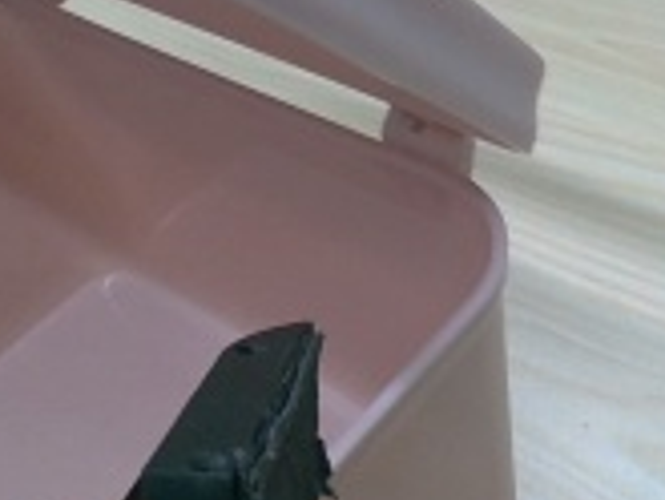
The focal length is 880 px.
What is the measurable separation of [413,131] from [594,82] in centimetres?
23.2

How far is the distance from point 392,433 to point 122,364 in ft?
0.66

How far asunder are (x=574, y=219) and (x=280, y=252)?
127mm

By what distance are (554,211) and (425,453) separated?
19.6 centimetres

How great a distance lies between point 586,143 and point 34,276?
8.90 inches

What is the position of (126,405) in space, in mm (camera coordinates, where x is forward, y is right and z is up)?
(319, -72, -56)

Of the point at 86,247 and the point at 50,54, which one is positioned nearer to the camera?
the point at 50,54

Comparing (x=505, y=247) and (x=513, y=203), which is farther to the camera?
(x=513, y=203)

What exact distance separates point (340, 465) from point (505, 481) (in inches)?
3.72

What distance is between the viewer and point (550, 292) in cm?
31.5

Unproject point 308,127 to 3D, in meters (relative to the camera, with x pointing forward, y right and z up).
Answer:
(0.208, -0.005, 0.028)

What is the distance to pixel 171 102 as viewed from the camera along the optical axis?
0.25m

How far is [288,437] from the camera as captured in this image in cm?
8.2

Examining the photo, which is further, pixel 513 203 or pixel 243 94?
pixel 513 203

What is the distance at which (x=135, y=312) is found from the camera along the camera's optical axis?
347 millimetres

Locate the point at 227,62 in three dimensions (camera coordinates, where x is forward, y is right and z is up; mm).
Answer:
(458, -50, 92)

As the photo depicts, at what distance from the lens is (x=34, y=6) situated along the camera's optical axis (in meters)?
0.27

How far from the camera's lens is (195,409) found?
0.273 ft

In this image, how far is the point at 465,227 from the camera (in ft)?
0.62

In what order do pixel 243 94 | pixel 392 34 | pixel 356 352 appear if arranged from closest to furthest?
pixel 392 34, pixel 243 94, pixel 356 352

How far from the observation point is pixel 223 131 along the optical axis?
0.24 m

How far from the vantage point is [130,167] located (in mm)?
313

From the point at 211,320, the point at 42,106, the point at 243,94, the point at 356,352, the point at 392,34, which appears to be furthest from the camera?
the point at 211,320
